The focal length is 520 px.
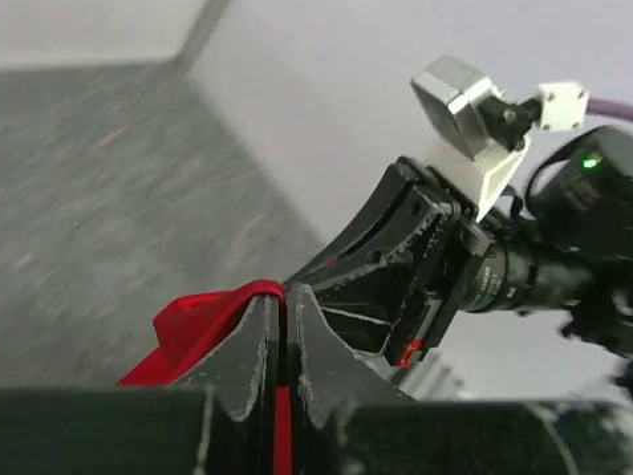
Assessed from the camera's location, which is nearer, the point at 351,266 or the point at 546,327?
the point at 351,266

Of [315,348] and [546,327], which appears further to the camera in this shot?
[546,327]

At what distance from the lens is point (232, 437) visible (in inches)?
1.73

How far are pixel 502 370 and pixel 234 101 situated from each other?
0.680m

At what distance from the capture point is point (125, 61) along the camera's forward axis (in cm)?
88.2

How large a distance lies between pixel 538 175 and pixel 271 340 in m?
0.233

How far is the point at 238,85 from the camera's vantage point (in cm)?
97.1

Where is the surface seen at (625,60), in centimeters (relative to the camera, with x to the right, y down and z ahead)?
(37.6, -21.6, 64.4)

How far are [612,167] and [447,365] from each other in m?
0.726

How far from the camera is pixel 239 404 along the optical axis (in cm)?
7.0

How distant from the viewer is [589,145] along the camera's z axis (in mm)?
267

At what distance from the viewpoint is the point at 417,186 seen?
0.269 metres

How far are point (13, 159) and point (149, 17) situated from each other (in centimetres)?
36.5

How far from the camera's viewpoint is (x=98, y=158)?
2.379 feet

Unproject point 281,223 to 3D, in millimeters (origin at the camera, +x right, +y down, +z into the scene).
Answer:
(-59, -24, 886)

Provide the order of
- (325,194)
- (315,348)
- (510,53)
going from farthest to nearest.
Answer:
(325,194) > (510,53) > (315,348)

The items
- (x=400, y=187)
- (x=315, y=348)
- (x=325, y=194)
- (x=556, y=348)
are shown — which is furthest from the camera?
(x=325, y=194)

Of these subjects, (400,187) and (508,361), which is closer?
(400,187)

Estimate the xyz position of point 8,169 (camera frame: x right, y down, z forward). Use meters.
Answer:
(-0.385, -0.085, 0.627)

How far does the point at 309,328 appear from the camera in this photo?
109mm

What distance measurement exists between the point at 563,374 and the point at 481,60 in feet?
1.628

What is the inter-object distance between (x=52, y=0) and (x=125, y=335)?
478 millimetres

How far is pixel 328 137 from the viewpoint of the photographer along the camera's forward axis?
2.958ft
